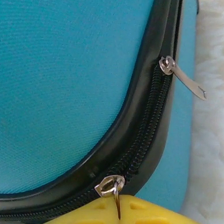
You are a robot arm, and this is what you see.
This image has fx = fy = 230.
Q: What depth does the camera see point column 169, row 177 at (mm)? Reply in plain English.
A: The distance between the lens and point column 169, row 177 is 143 millimetres.
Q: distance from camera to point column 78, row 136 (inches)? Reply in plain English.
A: The distance from the camera to point column 78, row 136 is 3.2 inches.
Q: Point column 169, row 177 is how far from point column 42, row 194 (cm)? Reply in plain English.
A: Measured point to point, point column 42, row 194 and point column 169, row 177 are 8.8 centimetres apart.
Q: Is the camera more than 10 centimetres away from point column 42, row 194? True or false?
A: False
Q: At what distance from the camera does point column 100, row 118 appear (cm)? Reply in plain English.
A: The depth of point column 100, row 118 is 8.9 centimetres.
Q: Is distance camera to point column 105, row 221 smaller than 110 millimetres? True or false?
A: True
